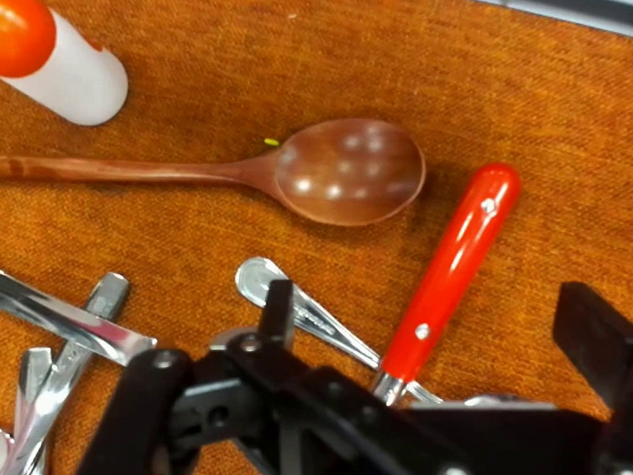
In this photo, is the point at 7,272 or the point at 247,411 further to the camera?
the point at 7,272

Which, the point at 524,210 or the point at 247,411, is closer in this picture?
the point at 247,411

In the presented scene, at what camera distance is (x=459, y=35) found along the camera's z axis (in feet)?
0.625

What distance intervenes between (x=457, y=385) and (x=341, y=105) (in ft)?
0.388

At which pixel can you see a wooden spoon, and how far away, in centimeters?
[347,172], 17.7 centimeters

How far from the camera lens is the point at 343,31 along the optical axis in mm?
197

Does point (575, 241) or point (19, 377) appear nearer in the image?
point (575, 241)

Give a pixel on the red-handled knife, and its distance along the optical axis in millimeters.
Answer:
(450,270), 166 millimeters

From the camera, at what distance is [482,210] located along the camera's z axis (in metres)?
0.164

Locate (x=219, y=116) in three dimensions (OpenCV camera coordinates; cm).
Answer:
(-3.9, -5.0, 20.0)

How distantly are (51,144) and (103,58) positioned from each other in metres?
0.047

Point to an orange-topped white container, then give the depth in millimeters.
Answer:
(64, 68), 170 millimeters

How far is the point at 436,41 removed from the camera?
0.628 feet

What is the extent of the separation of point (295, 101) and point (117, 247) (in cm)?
9.4

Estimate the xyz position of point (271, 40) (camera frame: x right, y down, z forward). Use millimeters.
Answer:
(-18, -81, 201)

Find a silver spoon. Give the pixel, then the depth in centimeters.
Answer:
(332, 332), 18.5 centimeters

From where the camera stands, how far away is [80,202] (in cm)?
20.5

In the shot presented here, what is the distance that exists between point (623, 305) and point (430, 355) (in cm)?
7.5

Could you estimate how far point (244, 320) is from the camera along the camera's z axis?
0.192m

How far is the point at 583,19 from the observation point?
7.28 inches

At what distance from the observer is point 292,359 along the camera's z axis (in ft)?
0.362
